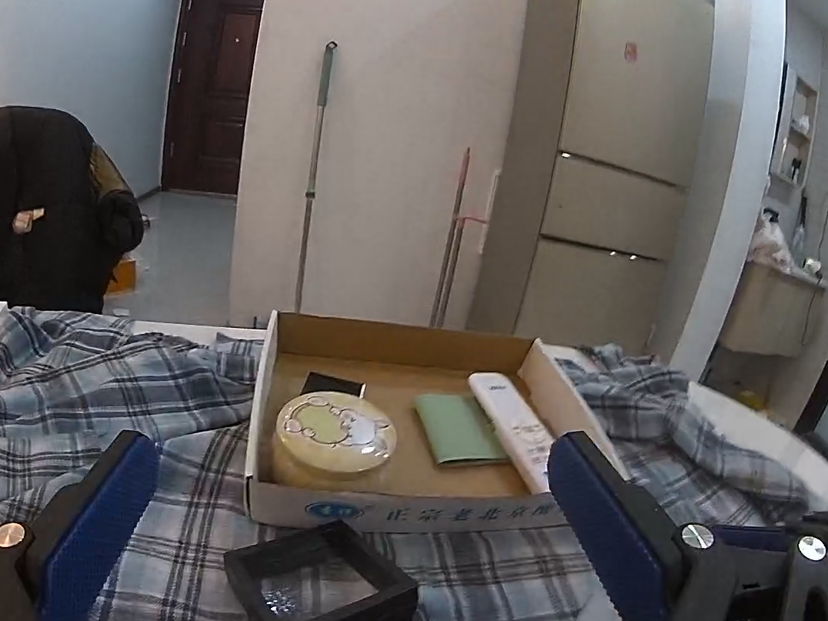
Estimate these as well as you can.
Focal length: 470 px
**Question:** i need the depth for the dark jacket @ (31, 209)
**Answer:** 113.0 centimetres

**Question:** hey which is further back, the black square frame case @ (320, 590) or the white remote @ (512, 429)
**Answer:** The white remote

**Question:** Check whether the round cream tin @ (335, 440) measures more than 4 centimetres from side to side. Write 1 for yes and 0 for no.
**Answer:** 1

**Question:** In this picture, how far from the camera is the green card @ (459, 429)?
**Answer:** 33.5 centimetres

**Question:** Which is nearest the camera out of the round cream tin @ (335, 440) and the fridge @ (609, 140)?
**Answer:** The round cream tin

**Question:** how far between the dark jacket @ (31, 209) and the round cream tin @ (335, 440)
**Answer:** 132.1 centimetres

